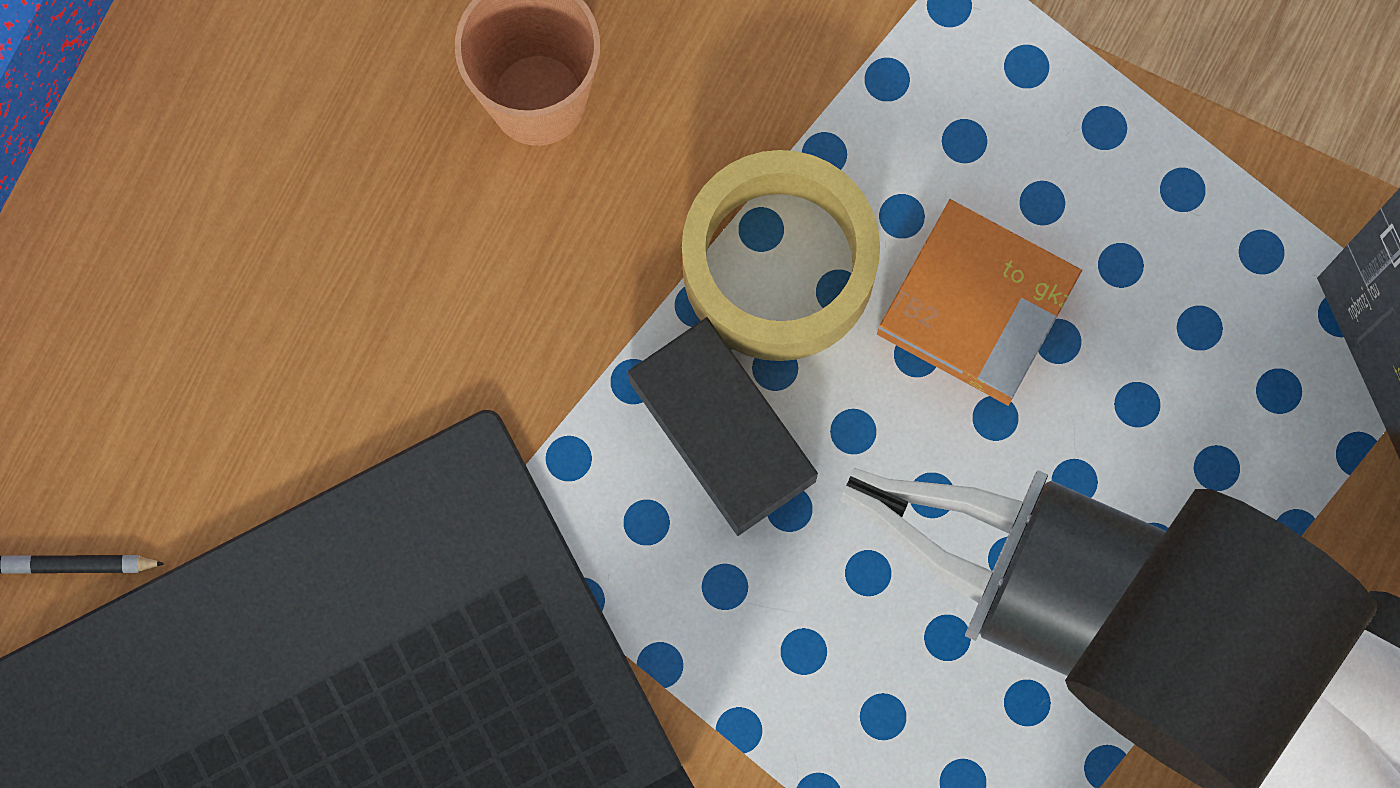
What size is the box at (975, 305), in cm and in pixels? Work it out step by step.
Actual span: about 7.9 cm
Opposite edges: (941, 369), (1015, 234)
Span in pixels = sqrt((1015 - 941)^2 + (369 - 234)^2) = 154 px
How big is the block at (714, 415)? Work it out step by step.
Actual span: about 10.0 cm
Opposite edges: (665, 345), (779, 507)
Span in pixels = sqrt((779 - 665)^2 + (507 - 345)^2) = 198 px
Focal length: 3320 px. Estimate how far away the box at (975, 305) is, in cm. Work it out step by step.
Depth = focal length * actual span / span in pixels = 3320 * 7.9 / 154 = 170.3 cm
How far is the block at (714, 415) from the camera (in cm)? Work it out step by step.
Depth = focal length * actual span / span in pixels = 3320 * 10.0 / 198 = 167.7 cm
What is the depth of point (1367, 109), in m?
2.384
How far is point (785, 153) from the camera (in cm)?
167.2
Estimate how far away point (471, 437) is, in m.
1.686
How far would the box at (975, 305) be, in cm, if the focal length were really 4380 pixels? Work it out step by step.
Depth = focal length * actual span / span in pixels = 4380 * 7.9 / 154 = 224.7 cm
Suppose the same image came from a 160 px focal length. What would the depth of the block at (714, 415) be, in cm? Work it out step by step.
Depth = focal length * actual span / span in pixels = 160 * 10.0 / 198 = 8.1 cm
